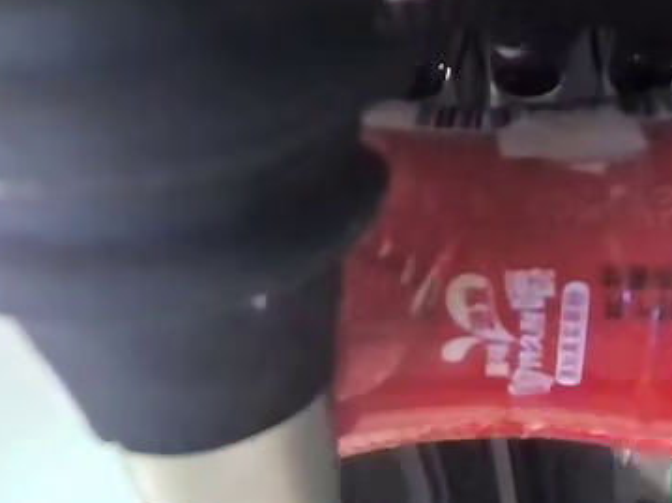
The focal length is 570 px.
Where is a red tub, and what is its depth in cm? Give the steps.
Position in the image: (579, 290)
Edge pixels: (569, 437), (576, 108)
Span in the image = sqrt((576 - 569)**2 + (437 - 108)**2) = 329 px
Real span ~ 6.2 cm
Distance from the camera = focal length * real span / span in the image = 570 * 6.2 / 329 = 10.7 cm
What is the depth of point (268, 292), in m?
0.061
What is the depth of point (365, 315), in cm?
9.6
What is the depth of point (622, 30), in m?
0.097
